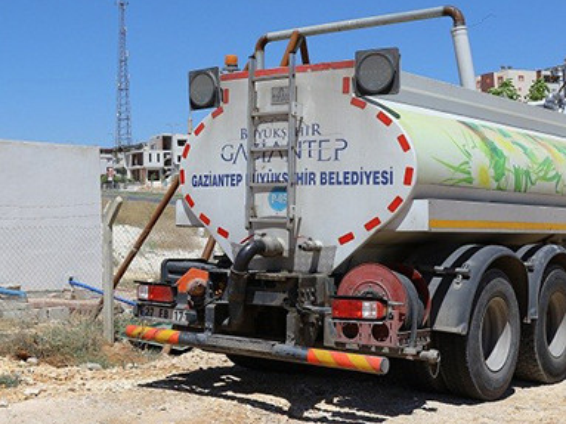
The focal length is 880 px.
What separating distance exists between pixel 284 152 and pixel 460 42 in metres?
2.74

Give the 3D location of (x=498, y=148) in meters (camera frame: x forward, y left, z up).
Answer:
(7.64, -1.89, 0.56)

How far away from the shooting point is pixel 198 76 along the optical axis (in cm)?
769

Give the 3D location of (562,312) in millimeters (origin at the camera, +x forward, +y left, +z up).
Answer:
(8640, -2778, -999)

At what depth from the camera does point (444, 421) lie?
6.60 meters

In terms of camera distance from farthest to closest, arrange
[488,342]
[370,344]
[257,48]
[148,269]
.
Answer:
[148,269] → [257,48] → [488,342] → [370,344]

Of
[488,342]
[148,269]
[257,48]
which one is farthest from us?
[148,269]

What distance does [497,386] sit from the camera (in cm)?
738

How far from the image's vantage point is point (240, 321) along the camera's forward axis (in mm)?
7197

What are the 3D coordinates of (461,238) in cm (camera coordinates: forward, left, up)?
(740, -151, -22)

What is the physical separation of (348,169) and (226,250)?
1392 mm

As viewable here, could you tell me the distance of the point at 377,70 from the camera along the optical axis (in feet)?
21.7

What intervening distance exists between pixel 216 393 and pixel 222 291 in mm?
908

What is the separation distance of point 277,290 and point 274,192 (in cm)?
82

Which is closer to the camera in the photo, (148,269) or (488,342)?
(488,342)

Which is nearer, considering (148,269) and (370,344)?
(370,344)

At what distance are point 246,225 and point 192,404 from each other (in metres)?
1.52

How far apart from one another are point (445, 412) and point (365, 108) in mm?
2481

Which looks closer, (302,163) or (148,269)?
(302,163)

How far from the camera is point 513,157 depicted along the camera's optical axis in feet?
25.5

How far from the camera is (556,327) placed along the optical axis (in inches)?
338

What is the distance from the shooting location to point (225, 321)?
7370mm

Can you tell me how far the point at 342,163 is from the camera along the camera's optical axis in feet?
22.7
